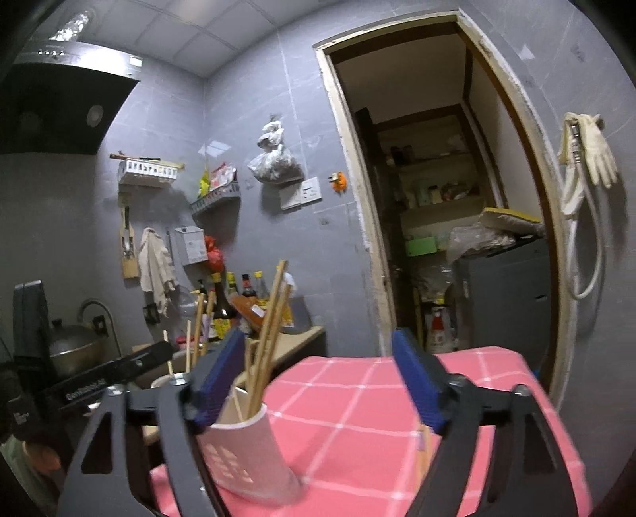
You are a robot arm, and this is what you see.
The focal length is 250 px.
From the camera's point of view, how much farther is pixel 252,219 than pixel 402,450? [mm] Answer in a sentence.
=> Seen from the camera, pixel 252,219 lies further off than pixel 402,450 by about 802 mm.
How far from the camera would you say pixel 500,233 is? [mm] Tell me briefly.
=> The scene depth at pixel 500,233 is 970 mm.
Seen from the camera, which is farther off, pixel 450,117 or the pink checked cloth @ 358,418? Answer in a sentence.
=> Depth comparison of pixel 450,117 and the pink checked cloth @ 358,418: the farther is pixel 450,117.
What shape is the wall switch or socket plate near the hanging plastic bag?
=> Rectangular
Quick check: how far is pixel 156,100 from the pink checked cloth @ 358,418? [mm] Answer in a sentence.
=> The actual distance between pixel 156,100 and the pink checked cloth @ 358,418 is close to 1514 mm.
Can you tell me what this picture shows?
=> A gripper with blue-padded fingers reaches over a pink checked cloth and a white container of chopsticks in a grey-tiled kitchen, with a doorway to a cluttered storage space behind.
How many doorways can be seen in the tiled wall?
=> One
